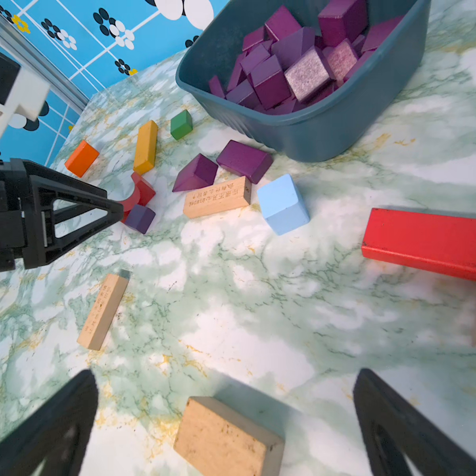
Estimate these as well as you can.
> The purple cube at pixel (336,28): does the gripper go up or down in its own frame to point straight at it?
Up.
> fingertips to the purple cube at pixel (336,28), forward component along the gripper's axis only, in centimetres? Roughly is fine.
24 cm.
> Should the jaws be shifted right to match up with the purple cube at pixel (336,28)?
Yes.
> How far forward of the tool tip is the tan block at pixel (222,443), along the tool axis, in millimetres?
23 mm.
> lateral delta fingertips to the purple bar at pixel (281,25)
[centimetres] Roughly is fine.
7 cm to the right.
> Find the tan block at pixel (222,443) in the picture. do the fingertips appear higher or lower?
Higher.
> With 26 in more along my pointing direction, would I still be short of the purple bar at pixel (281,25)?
No.
